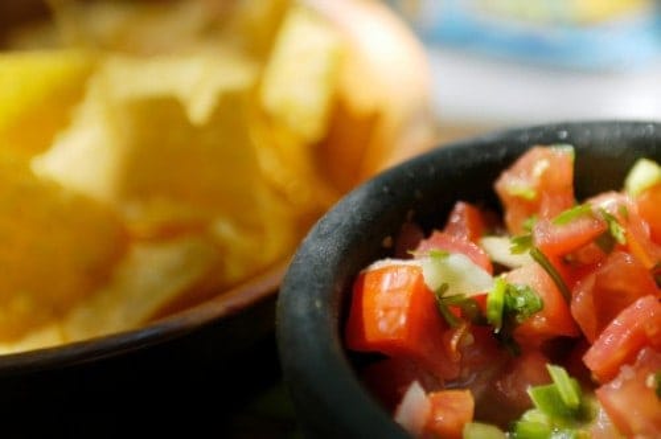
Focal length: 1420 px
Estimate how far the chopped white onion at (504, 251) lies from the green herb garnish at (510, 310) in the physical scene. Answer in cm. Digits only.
1.7
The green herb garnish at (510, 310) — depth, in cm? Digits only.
21.7
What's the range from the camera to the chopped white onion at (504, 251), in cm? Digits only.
23.1
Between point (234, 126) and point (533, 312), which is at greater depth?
point (234, 126)
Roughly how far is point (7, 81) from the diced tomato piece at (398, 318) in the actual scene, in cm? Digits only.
11.6
